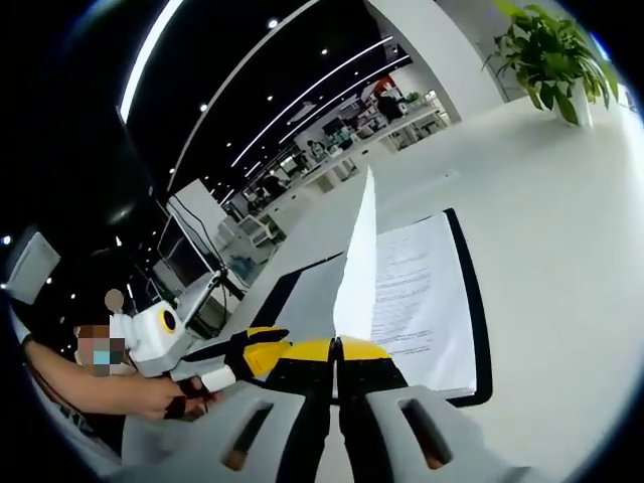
sensor-to-pixel <470, 263> distance: 22.7 cm.
pixel <419, 177> distance from lens: 54.5 cm.
pixel <195, 131>/pixel <460, 115> closer to camera: Pixel <460, 115>.
nearer the camera, pixel <327, 227> or pixel <363, 105>: Pixel <327, 227>.
depth of pixel <490, 233>: 23.4 cm.
